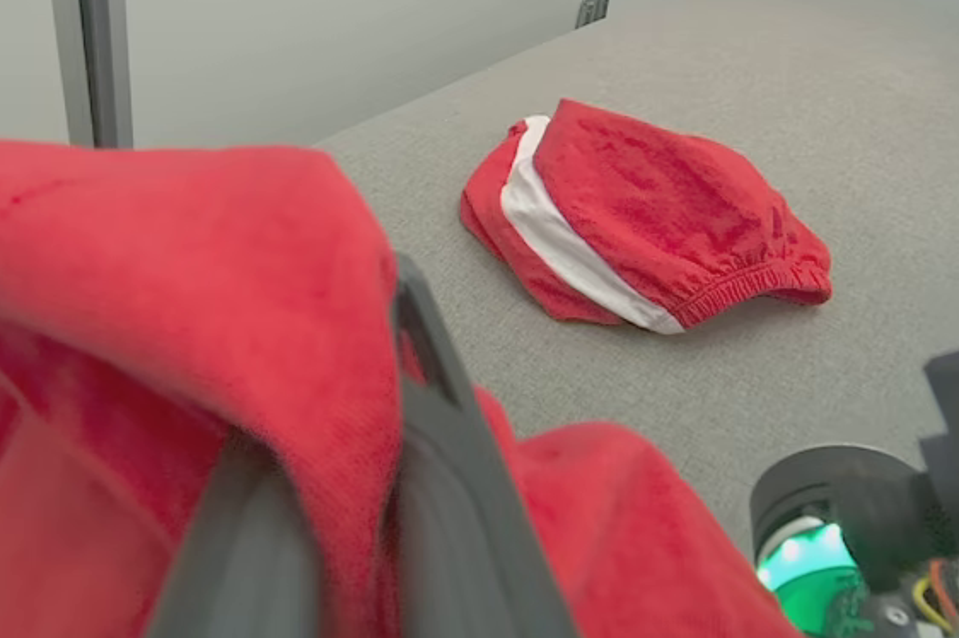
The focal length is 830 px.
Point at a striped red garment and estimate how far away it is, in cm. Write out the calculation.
Position in the image: (650, 212)
Edge pixels: (468, 181), (831, 287)
Size in the image = √((831 - 468)² + (287 - 181)²) = 378 px
True size ≈ 22.8 cm
Depth = focal length × true size / size in the image = 830 × 22.8 / 378 = 50.1 cm
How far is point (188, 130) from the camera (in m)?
0.897
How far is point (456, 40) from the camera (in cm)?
127.6
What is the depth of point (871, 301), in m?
0.513
